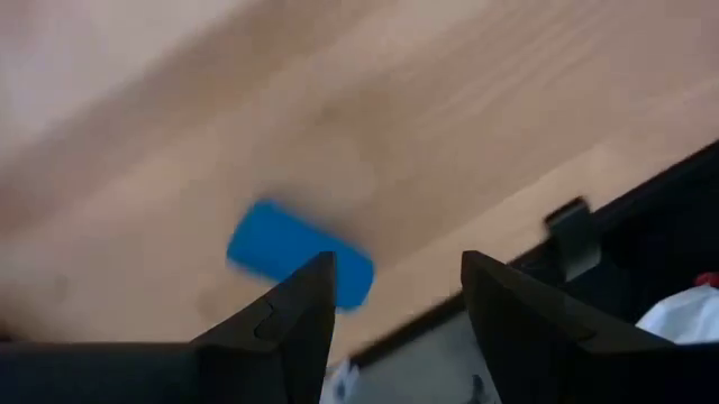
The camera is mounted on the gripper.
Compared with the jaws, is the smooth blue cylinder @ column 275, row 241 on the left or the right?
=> left
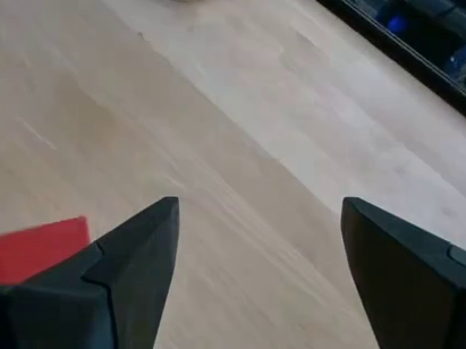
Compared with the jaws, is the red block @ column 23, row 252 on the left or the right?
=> left
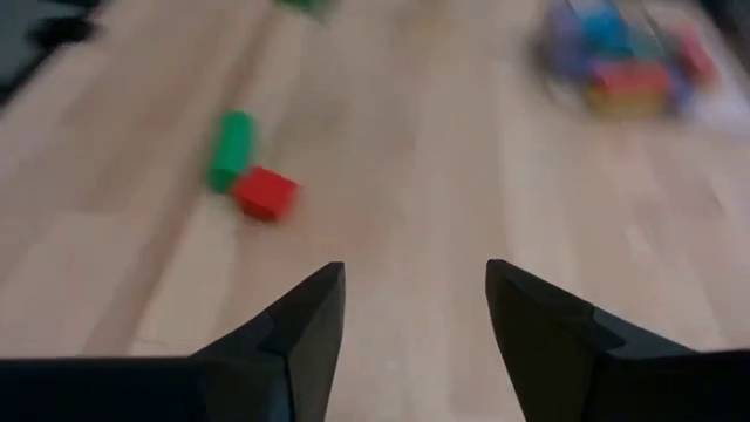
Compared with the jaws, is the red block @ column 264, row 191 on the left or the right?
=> left
